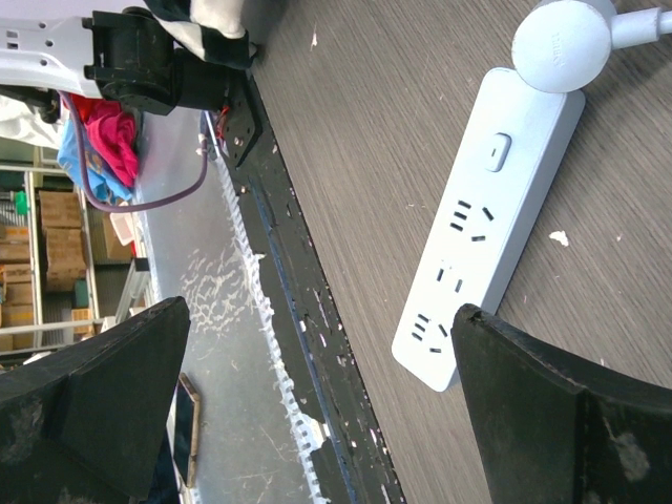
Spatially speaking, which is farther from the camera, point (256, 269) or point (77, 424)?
point (256, 269)

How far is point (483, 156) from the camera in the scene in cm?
22.8

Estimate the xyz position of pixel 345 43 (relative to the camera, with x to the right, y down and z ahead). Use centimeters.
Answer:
(0.8, -16.7, 36.4)

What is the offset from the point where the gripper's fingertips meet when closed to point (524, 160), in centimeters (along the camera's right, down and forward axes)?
(9.4, -6.3, 6.4)

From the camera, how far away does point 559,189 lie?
228 millimetres

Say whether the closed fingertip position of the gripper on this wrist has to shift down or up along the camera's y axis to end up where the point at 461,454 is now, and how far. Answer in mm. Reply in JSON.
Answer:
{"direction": "down", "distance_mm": 106}

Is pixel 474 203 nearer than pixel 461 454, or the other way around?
pixel 474 203

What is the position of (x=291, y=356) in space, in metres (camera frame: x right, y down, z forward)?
(-0.044, 0.102, 0.442)

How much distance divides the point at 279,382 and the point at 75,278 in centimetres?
400.9

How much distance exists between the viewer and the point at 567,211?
0.739ft

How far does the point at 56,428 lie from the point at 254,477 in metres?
0.49

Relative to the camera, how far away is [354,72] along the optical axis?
1.170 feet

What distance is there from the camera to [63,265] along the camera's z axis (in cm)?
375.6

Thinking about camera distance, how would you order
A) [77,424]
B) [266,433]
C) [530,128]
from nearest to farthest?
[77,424] < [530,128] < [266,433]

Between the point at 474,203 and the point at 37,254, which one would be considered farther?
the point at 37,254

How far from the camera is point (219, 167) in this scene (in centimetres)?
57.3

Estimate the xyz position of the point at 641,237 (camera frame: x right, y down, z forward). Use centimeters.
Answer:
(13.3, -0.6, 19.9)

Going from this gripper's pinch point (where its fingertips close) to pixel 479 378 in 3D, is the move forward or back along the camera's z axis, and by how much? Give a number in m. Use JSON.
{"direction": "back", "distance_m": 0.027}

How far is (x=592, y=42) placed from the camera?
0.17 m

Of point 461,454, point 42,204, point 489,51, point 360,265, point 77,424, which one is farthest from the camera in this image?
point 42,204

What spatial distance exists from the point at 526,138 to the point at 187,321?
0.552 feet

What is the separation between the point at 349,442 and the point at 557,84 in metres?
0.30

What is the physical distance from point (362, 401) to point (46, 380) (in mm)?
302

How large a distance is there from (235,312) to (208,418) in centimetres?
19.2

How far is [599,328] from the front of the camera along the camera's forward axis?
0.703 ft

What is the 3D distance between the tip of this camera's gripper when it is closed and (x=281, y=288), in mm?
306

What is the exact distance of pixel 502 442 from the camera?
0.11 meters
